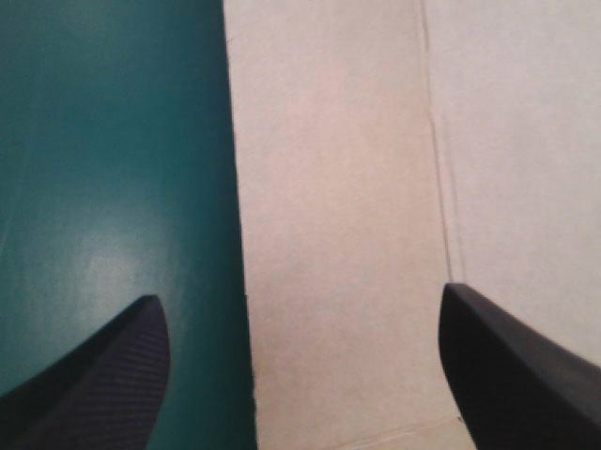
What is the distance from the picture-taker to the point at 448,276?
226 millimetres

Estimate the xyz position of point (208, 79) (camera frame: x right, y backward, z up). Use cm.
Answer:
(-4.4, -23.2, 6.1)

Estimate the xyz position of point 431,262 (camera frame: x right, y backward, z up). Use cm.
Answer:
(6.5, -22.6, -3.0)

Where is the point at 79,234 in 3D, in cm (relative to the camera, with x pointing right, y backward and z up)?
(-10.4, -22.5, -1.6)

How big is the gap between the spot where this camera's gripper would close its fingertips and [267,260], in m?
0.106

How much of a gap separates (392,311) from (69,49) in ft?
0.673

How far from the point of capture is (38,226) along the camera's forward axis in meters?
0.225

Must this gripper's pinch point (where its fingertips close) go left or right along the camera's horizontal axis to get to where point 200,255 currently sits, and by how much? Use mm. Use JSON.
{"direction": "left", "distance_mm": 48}

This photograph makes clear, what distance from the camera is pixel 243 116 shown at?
0.230m

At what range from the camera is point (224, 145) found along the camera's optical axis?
0.753ft

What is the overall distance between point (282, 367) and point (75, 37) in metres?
0.192

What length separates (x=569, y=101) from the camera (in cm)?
23.5

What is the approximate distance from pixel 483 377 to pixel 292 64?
178 mm

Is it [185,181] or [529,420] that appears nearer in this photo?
[529,420]

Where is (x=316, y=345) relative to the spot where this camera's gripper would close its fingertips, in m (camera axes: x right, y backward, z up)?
(0.008, -0.102, -0.037)

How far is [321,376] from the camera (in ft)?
0.724

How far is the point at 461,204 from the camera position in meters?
0.229

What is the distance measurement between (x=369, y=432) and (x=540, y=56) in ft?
0.665

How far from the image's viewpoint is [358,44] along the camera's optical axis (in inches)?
9.26

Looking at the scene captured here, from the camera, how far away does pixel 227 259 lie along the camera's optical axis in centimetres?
22.5

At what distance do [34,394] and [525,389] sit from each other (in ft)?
0.265

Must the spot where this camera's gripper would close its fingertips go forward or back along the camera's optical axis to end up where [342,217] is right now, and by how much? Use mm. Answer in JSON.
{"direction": "forward", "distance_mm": 107}

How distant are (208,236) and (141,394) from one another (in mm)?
127

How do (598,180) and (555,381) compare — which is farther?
(598,180)
